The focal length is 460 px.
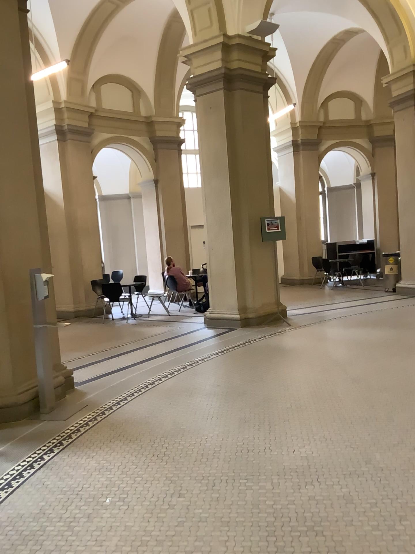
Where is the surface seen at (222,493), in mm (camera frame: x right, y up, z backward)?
(83, -1268, -2680)

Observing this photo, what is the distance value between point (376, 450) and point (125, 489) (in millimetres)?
1643

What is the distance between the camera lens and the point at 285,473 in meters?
2.84

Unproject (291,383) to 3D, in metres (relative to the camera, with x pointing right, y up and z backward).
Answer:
(0.82, -1.06, -4.52)

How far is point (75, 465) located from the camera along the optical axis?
3158 mm

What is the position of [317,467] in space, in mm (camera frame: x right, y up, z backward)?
(686, -1203, -2887)

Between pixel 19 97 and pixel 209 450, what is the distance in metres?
3.60

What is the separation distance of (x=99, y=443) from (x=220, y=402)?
1.17m

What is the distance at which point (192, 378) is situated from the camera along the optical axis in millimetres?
4938

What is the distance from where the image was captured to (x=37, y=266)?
4.43 meters

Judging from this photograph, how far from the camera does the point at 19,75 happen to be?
173 inches

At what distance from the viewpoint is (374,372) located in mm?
4656

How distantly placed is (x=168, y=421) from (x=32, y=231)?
7.31 ft

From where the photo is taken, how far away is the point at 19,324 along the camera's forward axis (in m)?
4.27

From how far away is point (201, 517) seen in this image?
8.11 ft

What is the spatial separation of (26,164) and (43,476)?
282 centimetres

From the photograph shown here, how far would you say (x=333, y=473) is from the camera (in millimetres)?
2797
